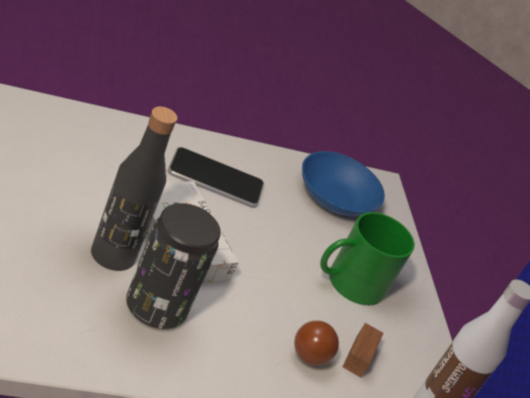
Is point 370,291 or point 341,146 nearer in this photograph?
point 370,291

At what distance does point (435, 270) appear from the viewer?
266.3 cm

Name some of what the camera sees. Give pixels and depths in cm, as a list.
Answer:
- mug (365, 264): 134.8 cm
- bottle (477, 348): 117.8 cm

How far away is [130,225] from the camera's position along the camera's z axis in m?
1.222

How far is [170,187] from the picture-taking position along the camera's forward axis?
54.14 inches

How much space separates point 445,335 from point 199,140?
47.4 cm

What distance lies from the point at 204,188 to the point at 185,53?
5.381ft

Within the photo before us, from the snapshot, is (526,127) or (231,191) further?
(526,127)

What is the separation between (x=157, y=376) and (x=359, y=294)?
1.117 ft

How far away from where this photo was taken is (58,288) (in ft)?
3.984

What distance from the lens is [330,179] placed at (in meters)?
1.582

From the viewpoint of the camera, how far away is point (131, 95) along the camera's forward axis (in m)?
2.768

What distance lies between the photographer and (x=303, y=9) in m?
3.532

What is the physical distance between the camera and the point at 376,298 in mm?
1388

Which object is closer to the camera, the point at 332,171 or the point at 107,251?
the point at 107,251

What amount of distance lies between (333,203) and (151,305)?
0.392 m

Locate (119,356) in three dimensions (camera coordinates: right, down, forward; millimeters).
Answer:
(-170, 183, 1169)

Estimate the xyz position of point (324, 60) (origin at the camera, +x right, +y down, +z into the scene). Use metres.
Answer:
(0.196, -0.459, 3.310)
